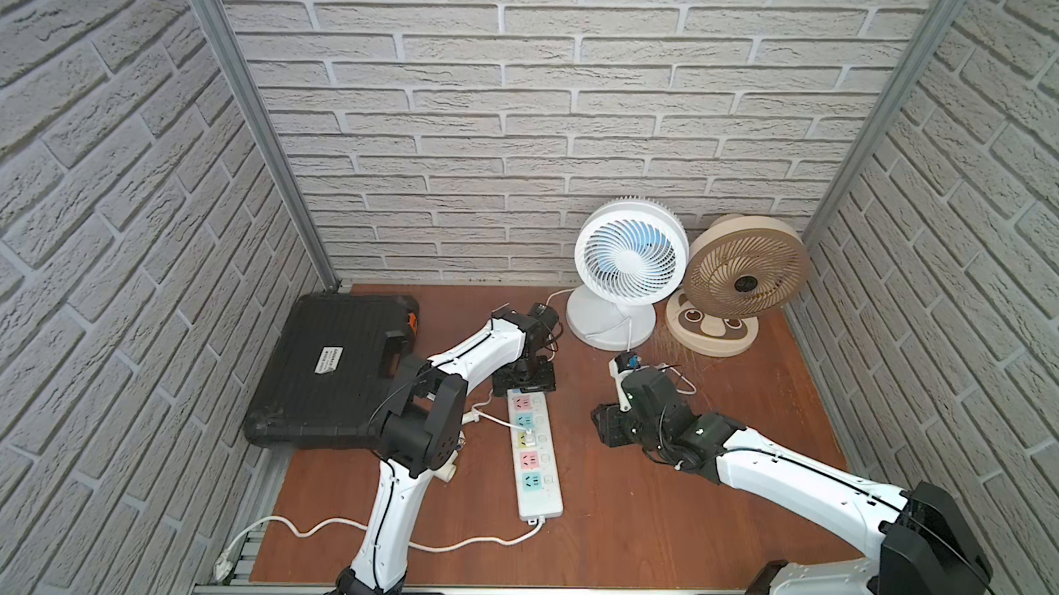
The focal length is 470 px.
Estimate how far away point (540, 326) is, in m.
0.789
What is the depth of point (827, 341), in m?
1.084
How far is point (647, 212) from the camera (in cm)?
86.3
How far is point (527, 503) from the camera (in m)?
0.854
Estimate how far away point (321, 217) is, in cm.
111.2
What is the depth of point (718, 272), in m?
0.934
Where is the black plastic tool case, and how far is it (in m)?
(335, 362), 0.982 m
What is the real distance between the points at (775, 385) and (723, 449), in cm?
56.1
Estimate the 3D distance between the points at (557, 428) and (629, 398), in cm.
34.1
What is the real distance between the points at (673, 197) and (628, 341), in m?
0.338
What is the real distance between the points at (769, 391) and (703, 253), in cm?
36.2
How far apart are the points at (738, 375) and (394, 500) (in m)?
0.791
